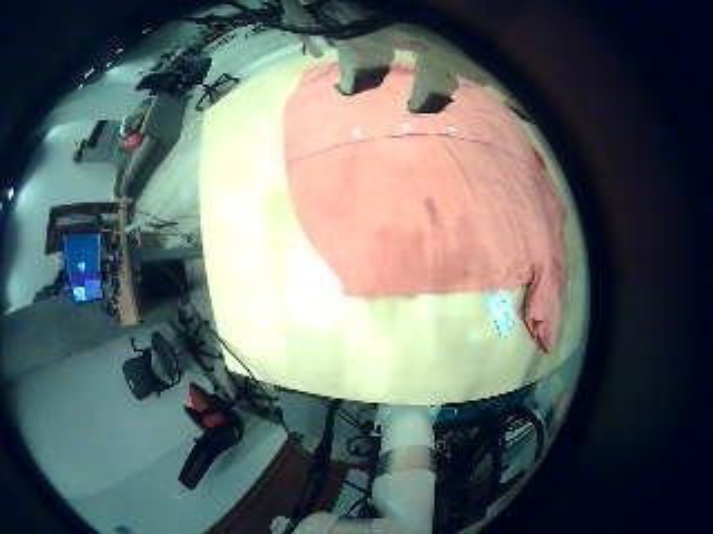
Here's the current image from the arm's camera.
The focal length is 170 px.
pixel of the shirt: (424,201)
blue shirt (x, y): not in view
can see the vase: no
